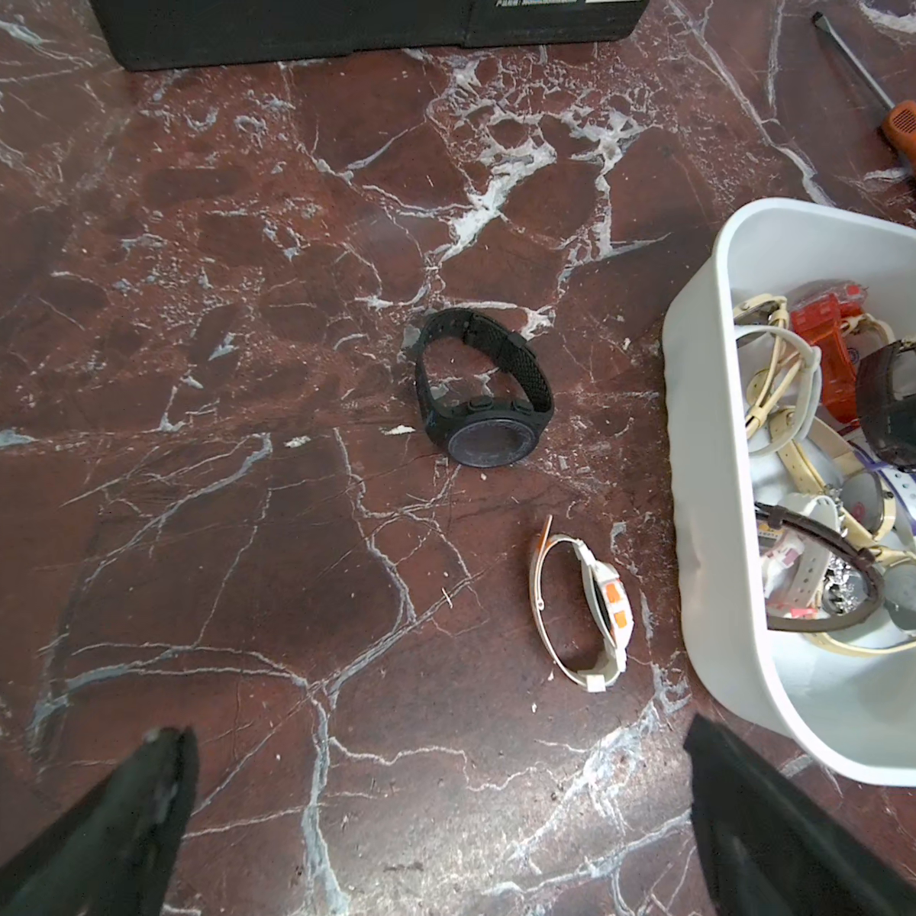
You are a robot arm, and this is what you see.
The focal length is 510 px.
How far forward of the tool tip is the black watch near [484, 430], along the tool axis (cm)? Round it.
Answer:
Something like 15 centimeters.
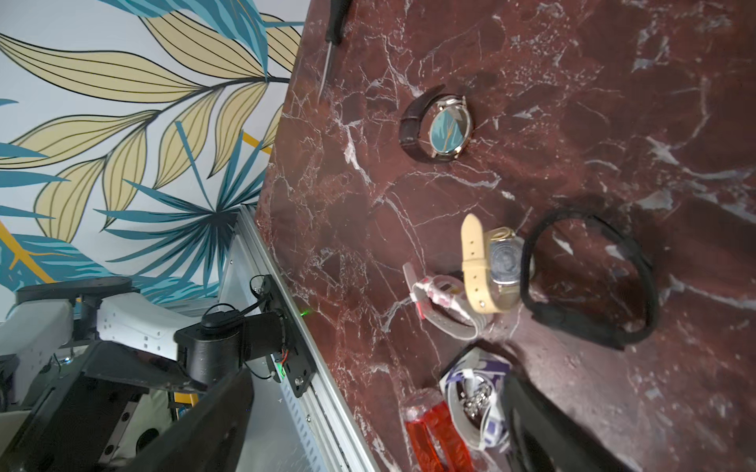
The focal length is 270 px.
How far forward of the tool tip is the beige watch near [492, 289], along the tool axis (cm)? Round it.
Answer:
Something like 6 centimeters.
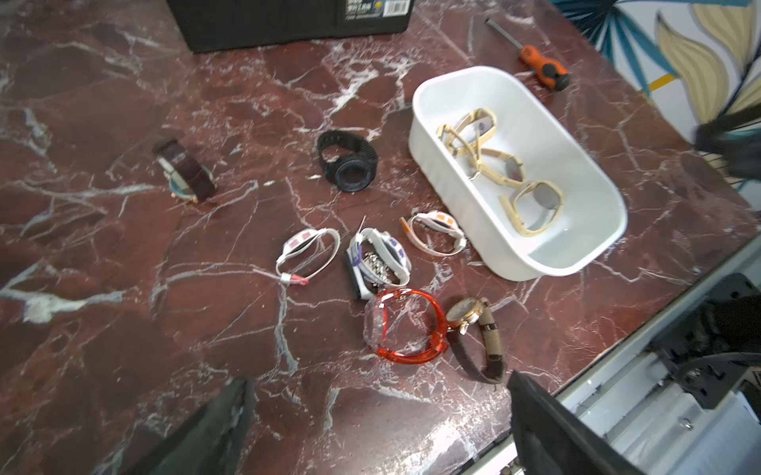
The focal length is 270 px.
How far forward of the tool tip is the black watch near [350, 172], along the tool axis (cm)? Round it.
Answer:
Something like 22 centimeters.
